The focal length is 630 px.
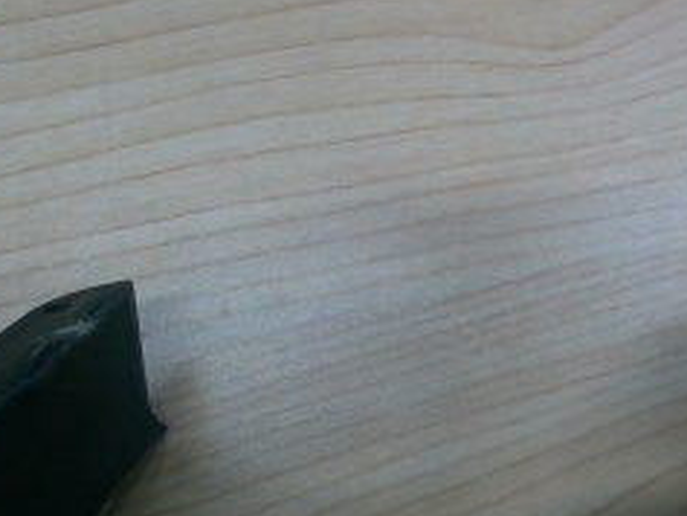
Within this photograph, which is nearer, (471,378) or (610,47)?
(471,378)

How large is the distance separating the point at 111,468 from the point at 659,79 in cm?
12.0

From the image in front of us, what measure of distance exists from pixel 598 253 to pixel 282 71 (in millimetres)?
71

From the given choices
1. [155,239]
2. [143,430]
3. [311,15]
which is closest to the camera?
[143,430]

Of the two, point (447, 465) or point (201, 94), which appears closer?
point (447, 465)

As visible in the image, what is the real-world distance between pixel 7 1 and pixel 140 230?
0.222 ft

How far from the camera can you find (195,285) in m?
0.109

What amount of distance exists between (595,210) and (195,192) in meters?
0.073

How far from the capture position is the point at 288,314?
4.16 inches

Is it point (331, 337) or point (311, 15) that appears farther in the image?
point (311, 15)

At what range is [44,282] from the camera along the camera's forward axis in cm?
11.1

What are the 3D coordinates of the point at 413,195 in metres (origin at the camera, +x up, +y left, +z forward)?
(0.011, -0.013, 0.115)

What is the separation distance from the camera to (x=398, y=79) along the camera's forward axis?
127mm

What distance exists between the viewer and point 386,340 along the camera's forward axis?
10.2 cm

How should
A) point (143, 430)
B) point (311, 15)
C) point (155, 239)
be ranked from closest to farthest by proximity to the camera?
point (143, 430) < point (155, 239) < point (311, 15)

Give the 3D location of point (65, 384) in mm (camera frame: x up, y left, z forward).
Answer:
(-14, 30, 70)

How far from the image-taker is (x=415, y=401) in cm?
9.7

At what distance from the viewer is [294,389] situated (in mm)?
100

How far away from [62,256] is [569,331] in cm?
8.8

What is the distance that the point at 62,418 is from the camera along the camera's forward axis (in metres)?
0.070

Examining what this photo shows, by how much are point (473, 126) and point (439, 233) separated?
0.98 inches

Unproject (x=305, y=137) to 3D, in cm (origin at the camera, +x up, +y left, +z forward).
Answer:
(2.3, 0.7, 12.2)

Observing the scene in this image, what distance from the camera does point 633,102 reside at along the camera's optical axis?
122 millimetres
